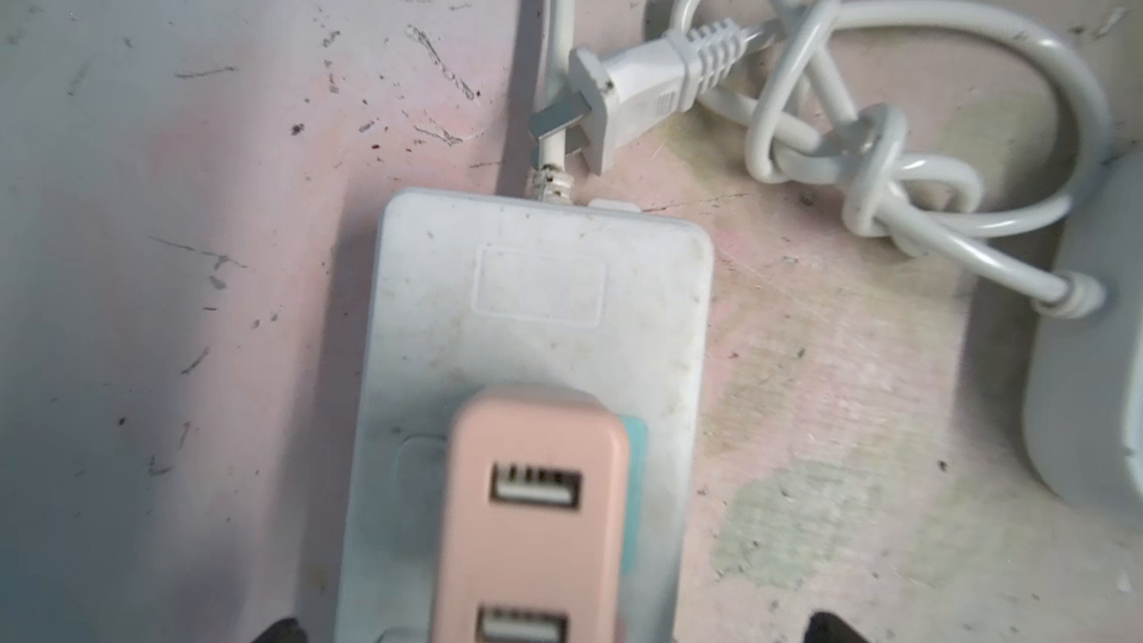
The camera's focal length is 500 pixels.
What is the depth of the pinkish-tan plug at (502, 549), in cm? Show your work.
Actual size ≈ 2.5 cm
Opposite edges: (439, 544), (620, 559)
Size in the image = sqrt((620 - 439)^2 + (559 - 544)^2) = 182 px
Depth = focal length * actual size / size in the image = 500 * 2.5 / 182 = 6.9 cm
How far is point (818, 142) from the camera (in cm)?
13.0
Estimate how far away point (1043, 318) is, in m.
0.14
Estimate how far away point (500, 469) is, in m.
0.07
